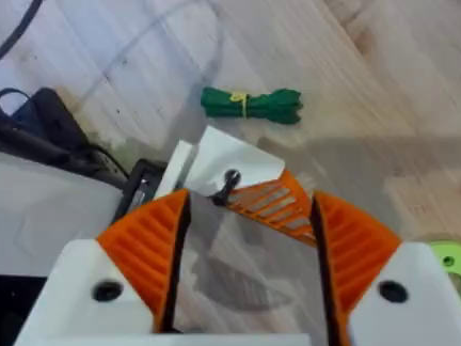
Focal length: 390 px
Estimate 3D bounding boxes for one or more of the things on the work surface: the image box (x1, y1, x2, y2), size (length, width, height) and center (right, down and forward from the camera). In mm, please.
1. green tied bundle: [201, 86, 302, 125], [97, 33, 21], [21, -69, 394] mm

